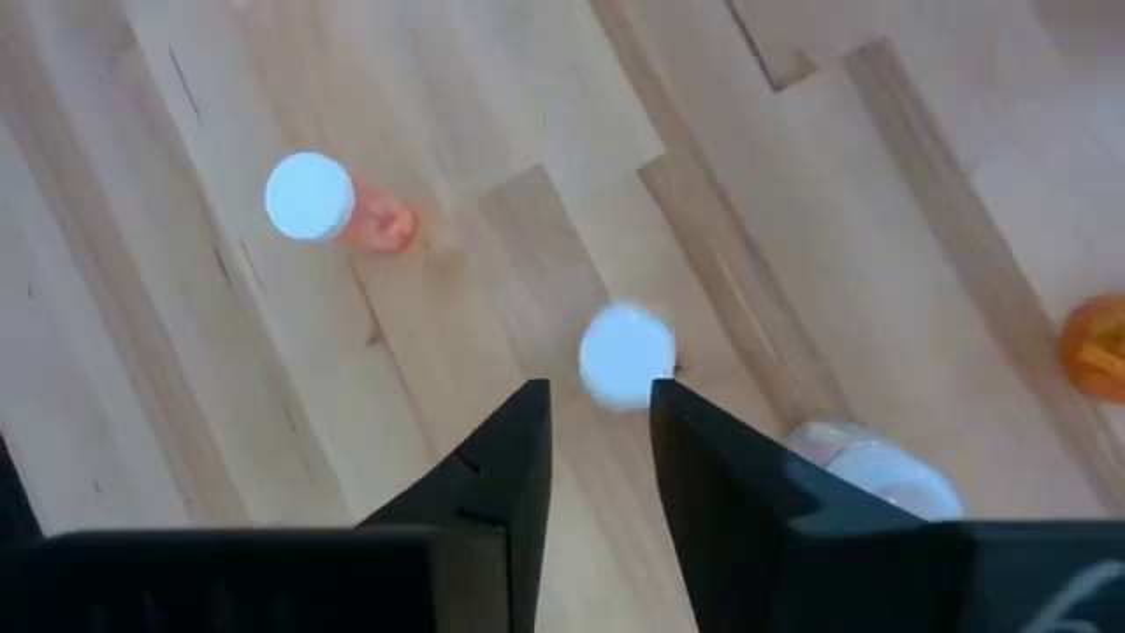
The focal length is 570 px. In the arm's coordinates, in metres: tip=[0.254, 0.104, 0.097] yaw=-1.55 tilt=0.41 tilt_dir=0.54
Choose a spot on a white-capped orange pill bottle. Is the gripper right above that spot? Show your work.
White-capped orange pill bottle: at (326, 208)
Spot straight below the gripper: (648, 358)
Offset right in the picture ≈ -0.091 m
Offset up in the picture ≈ 0.048 m
Picture right, in the arm's axes = (cos(yaw), sin(yaw)) = (cos(-1.55), sin(-1.55)) = (0.021, -1.000)
Picture up, in the arm's axes = (-sin(yaw), cos(yaw)) = (1.000, 0.021)
Move = offset right × picture right + offset up × picture up = -0.091 × (0.021, -1.000) + 0.048 × (1.000, 0.021) = (0.046, 0.092) m
Target = tip + move = (0.254, 0.104) + (0.046, 0.092) = (0.300, 0.196) m
Distance to move = √(0.046² + 0.092²) = 0.103 m
Lined up (within 0.02 m)? 0.103 ≥ 0.02, so no
